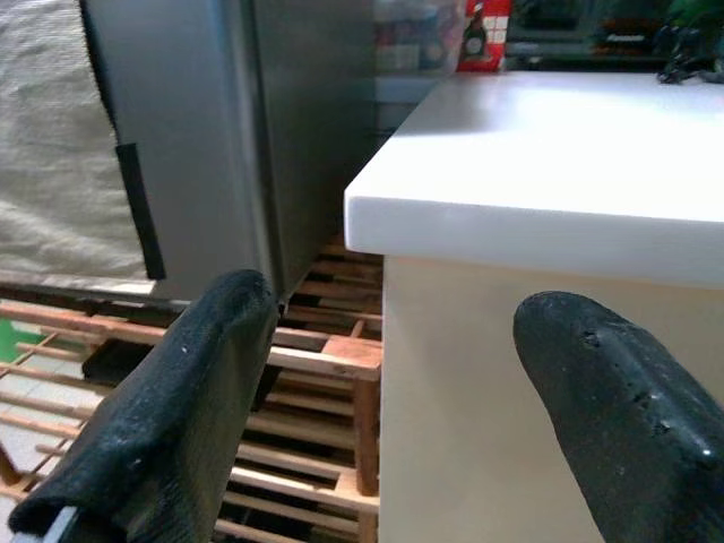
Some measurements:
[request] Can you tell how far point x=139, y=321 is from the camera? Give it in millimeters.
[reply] Its depth is about 439 mm.
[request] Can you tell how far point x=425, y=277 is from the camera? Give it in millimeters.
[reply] Its depth is about 269 mm.
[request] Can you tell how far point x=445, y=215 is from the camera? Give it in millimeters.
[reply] Its depth is about 245 mm.
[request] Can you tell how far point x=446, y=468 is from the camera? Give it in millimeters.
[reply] Its depth is about 351 mm.
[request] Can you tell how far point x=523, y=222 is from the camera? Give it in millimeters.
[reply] Its depth is about 235 mm.
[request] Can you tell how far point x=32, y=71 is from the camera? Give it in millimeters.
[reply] Its depth is about 337 mm.
